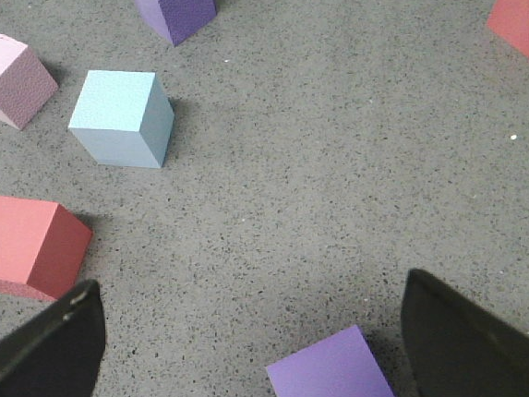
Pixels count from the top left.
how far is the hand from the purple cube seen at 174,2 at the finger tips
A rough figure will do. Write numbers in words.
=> Thirty-nine centimetres
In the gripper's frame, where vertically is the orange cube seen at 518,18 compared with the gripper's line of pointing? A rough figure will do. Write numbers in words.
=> Seven centimetres up
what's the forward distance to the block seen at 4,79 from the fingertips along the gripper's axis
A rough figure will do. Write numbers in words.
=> Thirty-one centimetres
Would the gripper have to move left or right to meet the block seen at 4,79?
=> Left
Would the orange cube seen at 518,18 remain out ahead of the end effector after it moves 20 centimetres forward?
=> Yes
